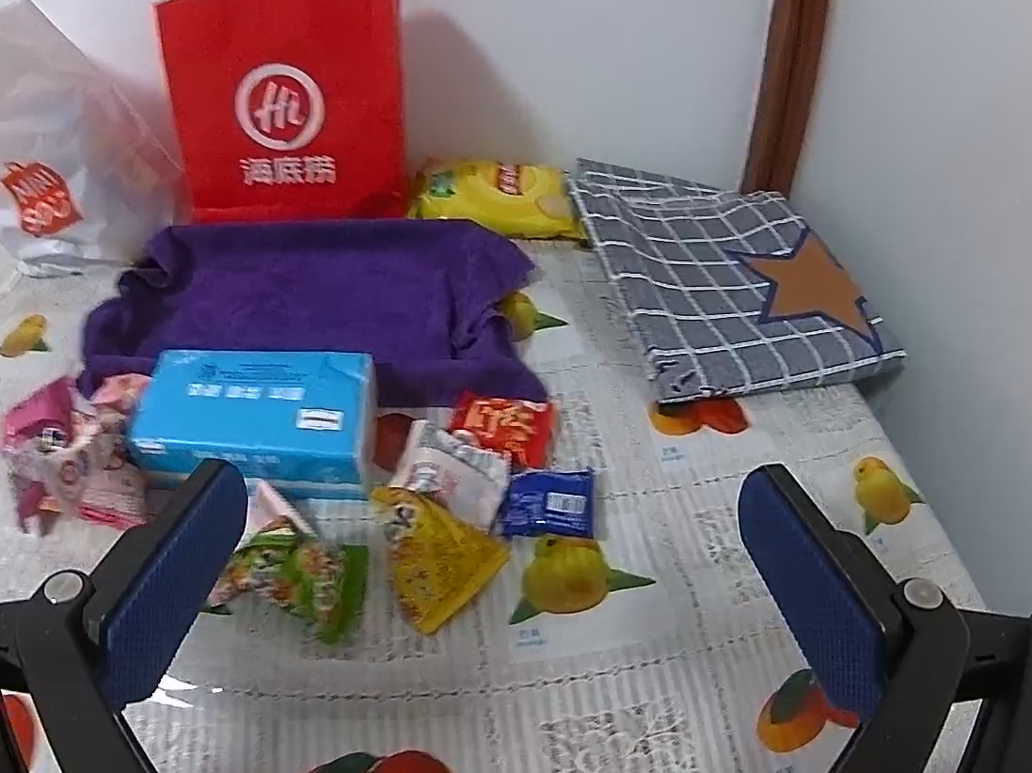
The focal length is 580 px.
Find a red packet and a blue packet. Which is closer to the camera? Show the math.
Red packet: pixel (501, 428), depth ~ 37.4 cm
Blue packet: pixel (548, 503), depth ~ 33.3 cm
Compare the depths: 33.3 < 37.4
Answer: blue packet
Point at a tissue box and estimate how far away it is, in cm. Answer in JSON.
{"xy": [257, 423], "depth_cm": 31.9}
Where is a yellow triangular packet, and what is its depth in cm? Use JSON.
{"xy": [440, 560], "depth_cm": 28.8}
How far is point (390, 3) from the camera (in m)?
0.43
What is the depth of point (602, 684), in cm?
25.2
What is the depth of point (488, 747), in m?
0.23
